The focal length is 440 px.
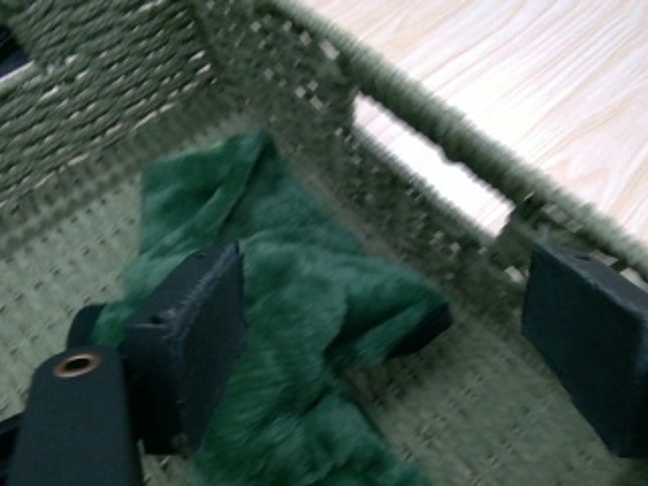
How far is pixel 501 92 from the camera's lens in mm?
298

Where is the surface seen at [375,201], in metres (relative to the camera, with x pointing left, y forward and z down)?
(-0.027, 0.231, -0.022)

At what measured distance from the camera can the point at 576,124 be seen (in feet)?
0.917

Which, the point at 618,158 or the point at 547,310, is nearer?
the point at 547,310

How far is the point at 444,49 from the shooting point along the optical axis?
322 millimetres

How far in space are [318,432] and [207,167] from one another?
0.155 meters

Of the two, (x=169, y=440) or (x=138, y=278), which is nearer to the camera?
(x=169, y=440)

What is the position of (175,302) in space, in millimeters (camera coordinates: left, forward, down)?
(25, 74, 10)

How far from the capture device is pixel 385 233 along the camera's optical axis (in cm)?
24.5

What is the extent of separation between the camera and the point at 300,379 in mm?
157

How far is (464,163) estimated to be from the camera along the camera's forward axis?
14.3 centimetres

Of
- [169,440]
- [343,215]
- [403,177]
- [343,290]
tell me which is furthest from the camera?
[343,215]

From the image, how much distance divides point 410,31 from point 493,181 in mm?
243

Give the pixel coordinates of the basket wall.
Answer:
(444, 191)

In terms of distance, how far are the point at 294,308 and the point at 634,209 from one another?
218mm

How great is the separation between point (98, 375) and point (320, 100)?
0.172 m

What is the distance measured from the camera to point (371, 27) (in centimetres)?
33.9

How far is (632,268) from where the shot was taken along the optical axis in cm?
11.7
